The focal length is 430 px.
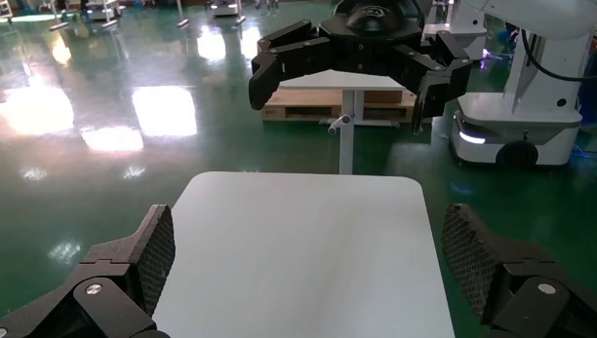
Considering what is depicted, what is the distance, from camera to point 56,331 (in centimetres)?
9.4

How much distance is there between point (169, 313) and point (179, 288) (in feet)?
0.16

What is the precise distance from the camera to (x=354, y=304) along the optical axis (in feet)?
2.12

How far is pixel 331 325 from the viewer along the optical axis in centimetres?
60.9

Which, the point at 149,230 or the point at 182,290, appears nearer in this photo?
the point at 149,230

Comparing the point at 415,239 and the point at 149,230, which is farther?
the point at 415,239

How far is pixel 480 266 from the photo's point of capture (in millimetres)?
131

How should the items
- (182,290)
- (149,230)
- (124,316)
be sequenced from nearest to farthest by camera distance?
(124,316) → (149,230) → (182,290)

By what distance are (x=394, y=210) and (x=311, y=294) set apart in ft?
0.93

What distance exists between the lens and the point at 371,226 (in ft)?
2.66

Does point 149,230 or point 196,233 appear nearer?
point 149,230

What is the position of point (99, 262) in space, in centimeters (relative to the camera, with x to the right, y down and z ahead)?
(-5.6, 2.6, 11.5)

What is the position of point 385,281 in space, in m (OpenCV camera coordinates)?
(0.142, 0.184, 0.692)

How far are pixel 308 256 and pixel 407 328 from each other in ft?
0.65

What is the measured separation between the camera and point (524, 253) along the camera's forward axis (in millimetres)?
125

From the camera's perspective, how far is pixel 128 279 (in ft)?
0.36

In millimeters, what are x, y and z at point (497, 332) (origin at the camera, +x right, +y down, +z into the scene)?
(41, 34, 87)

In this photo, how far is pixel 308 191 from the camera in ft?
2.92

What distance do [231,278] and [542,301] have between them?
612 millimetres

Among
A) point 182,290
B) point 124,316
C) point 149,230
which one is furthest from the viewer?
point 182,290

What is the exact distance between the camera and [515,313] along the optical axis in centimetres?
9.4

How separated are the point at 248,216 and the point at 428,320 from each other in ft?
1.20

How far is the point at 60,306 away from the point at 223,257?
2.048ft
